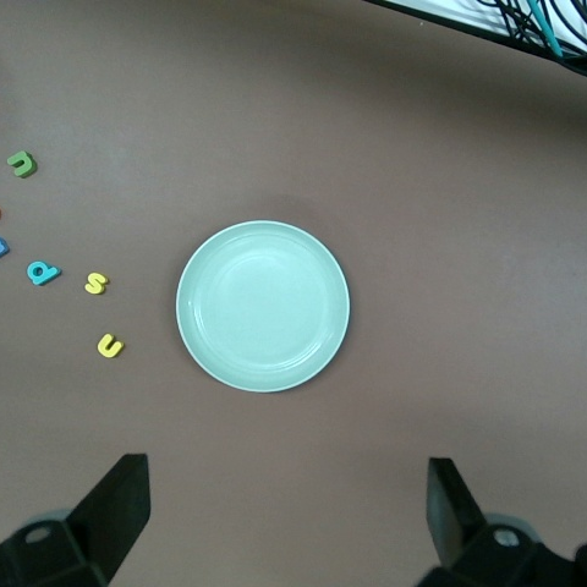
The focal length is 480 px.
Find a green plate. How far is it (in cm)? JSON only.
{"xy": [262, 296], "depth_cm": 56.4}
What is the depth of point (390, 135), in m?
0.57
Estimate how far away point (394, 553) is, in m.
0.59
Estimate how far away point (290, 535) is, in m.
0.58
